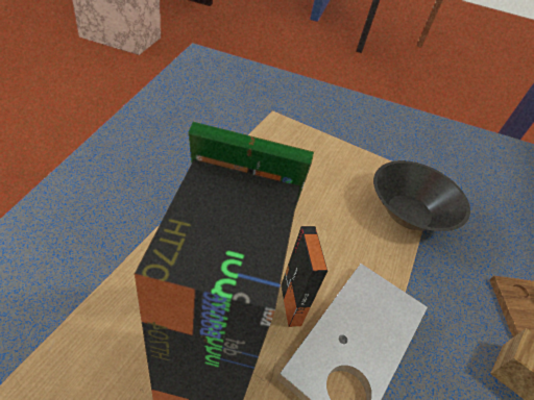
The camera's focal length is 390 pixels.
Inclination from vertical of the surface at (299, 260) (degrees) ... 0°
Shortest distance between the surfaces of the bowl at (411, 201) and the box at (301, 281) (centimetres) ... 14.4 cm
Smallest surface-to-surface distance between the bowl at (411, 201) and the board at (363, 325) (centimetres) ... 7.5 cm
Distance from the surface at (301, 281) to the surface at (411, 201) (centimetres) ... 26.2 cm
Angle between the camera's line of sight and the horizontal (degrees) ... 45°
